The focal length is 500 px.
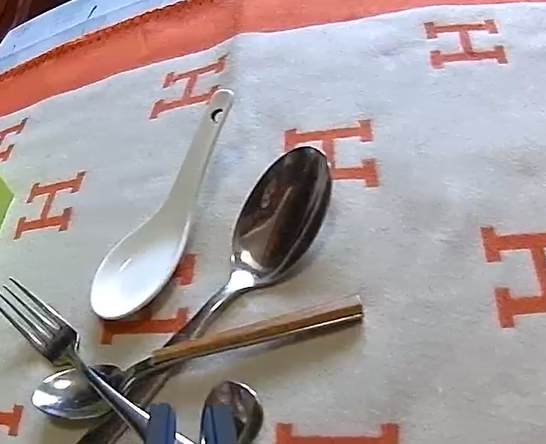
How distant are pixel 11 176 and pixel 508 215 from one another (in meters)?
0.315

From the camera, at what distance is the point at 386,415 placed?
0.163 metres

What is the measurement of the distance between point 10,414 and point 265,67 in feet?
0.803

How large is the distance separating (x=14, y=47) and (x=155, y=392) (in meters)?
0.470

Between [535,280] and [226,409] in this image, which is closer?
[226,409]

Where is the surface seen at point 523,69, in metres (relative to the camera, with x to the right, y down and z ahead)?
(0.140, -0.086, 0.239)

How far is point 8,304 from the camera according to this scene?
247mm

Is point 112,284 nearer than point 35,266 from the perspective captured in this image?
Yes

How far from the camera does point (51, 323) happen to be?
0.748 ft

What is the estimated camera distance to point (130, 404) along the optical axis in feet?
0.600

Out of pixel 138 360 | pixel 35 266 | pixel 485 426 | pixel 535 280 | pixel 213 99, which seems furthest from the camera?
pixel 213 99

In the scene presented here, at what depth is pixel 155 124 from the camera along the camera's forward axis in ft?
0.971

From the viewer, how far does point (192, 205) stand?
0.229 m

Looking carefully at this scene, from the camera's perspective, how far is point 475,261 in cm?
18.7

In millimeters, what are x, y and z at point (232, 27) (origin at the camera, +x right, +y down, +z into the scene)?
(-25, -140, 334)

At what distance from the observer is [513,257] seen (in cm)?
18.3

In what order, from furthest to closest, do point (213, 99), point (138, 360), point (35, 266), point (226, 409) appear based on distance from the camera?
point (213, 99) > point (35, 266) > point (138, 360) > point (226, 409)

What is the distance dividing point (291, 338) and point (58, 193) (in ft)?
0.602

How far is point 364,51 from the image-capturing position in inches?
11.01

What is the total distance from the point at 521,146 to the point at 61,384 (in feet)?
0.788

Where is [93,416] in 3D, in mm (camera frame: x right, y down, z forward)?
(-75, 82, 187)

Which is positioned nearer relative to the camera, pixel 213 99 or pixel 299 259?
pixel 299 259

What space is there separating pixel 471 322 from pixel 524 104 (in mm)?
123
